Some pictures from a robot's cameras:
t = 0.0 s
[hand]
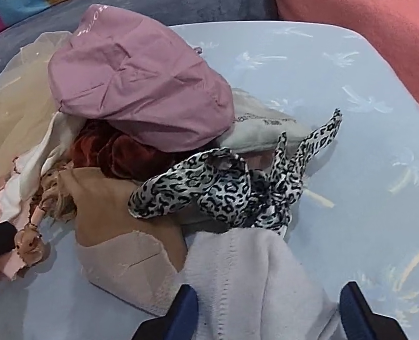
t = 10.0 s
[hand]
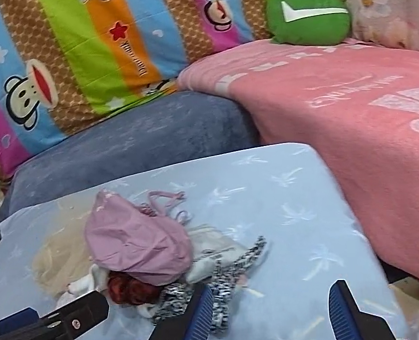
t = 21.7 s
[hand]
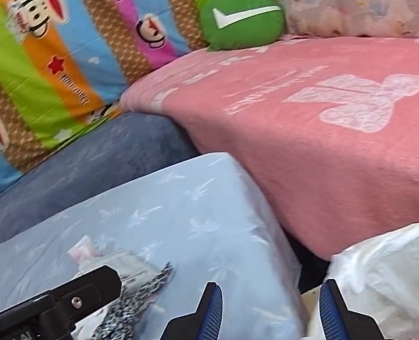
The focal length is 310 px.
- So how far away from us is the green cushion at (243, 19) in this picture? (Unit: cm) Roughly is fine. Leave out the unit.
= 117
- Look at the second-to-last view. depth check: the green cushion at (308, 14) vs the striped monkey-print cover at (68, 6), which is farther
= green cushion
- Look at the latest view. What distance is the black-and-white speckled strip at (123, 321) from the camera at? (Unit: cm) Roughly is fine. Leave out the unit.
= 27
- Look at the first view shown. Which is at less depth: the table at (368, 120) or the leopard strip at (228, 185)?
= leopard strip
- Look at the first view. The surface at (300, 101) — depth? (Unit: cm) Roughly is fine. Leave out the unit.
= 25
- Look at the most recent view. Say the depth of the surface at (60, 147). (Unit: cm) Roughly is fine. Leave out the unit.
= 107
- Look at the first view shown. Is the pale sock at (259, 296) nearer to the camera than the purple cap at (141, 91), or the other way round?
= pale sock
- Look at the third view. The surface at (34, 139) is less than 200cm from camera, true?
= yes
